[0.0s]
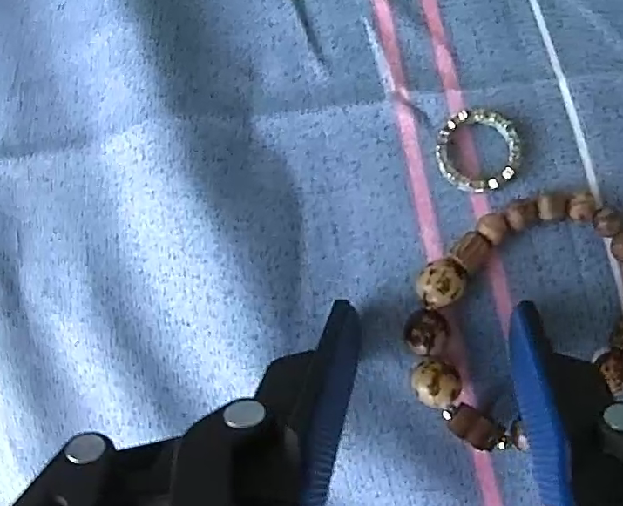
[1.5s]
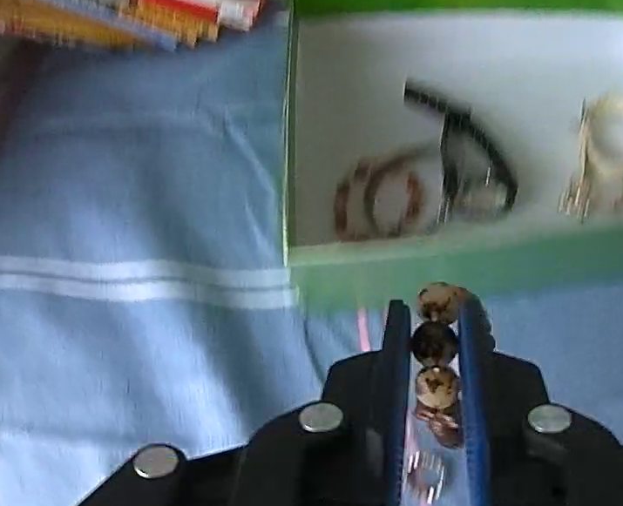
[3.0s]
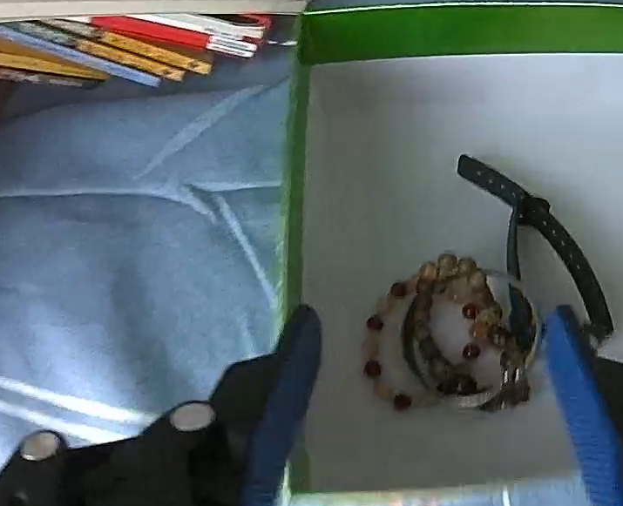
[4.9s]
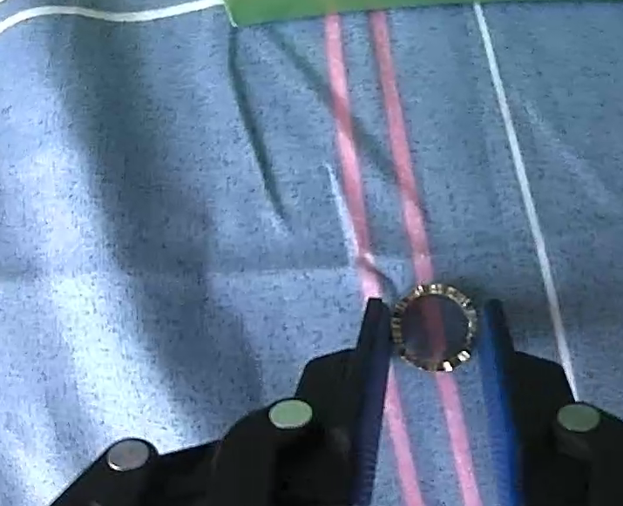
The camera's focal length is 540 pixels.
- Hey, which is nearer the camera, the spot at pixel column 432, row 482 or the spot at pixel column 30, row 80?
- That's the spot at pixel column 432, row 482.
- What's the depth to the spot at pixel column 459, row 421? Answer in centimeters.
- It's 12.6 cm away.
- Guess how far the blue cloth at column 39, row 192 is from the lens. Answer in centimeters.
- Approximately 15.2 cm.
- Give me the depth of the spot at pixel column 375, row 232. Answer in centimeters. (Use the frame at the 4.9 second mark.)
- Approximately 13.8 cm.
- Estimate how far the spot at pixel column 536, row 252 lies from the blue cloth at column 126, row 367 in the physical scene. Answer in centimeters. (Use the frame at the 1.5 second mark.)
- They're about 23.0 cm apart.
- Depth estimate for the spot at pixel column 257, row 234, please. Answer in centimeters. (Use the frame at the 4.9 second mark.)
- Estimated at 14.2 cm.
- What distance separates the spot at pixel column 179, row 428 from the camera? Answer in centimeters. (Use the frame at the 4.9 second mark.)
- The depth is 13.4 cm.
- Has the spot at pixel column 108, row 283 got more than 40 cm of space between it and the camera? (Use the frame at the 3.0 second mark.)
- No.
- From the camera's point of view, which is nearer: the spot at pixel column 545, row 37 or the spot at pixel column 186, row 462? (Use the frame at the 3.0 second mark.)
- The spot at pixel column 186, row 462, by the look of it.
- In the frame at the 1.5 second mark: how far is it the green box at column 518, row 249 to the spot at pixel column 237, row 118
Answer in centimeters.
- Approximately 22.0 cm.
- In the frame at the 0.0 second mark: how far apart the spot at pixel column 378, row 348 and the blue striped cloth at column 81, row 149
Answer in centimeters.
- I get 10.9 cm.
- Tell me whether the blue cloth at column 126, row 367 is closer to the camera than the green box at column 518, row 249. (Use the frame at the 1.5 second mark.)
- No.
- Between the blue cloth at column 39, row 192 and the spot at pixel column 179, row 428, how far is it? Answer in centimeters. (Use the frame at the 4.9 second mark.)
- Looks like 8.1 cm.
